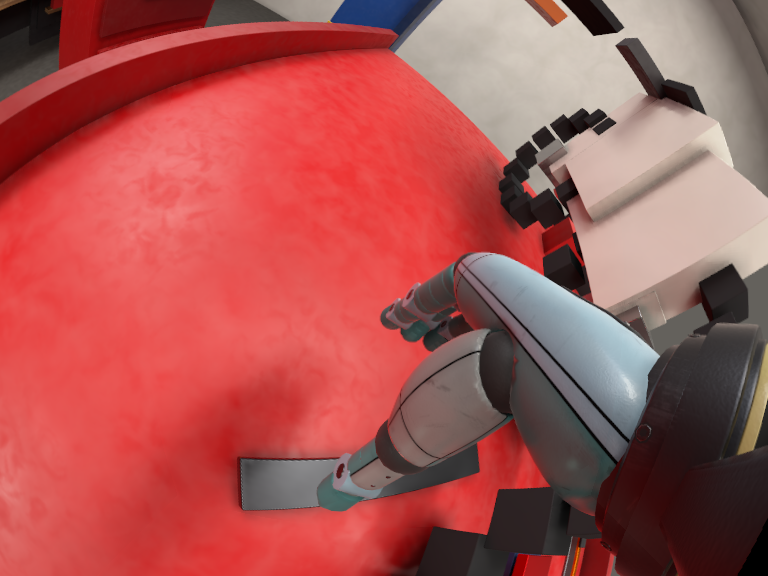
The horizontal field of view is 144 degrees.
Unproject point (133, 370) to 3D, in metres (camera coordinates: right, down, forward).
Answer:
(-0.225, 0.074, 0.203)

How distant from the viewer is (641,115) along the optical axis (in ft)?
1.599

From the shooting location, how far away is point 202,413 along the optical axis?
228 millimetres

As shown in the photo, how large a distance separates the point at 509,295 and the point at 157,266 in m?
0.316

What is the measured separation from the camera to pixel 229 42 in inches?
14.33

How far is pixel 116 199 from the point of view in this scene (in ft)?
0.790

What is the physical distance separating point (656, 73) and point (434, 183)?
26.71 inches

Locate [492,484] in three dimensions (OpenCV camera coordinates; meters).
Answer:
(0.171, 0.310, 0.393)

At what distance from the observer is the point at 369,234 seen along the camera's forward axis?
461 mm

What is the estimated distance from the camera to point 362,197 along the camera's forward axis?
19.25 inches

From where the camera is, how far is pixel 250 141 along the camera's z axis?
1.292 feet

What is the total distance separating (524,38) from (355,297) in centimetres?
334.3

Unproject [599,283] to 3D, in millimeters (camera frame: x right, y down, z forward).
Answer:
(362, -8, 425)

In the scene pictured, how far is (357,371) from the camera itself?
34.9cm

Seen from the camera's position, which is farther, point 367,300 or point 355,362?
point 367,300

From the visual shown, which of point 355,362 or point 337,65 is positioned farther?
point 337,65

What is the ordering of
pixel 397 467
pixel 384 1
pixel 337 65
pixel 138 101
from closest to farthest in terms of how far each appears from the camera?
pixel 397 467
pixel 138 101
pixel 337 65
pixel 384 1

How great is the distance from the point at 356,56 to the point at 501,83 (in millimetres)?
2577

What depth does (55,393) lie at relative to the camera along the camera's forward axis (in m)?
0.142

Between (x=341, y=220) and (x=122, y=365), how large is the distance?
1.115ft

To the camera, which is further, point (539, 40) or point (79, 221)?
point (539, 40)

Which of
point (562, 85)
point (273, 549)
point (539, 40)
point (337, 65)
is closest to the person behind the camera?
point (273, 549)

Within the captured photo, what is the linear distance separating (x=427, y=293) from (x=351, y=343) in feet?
0.687
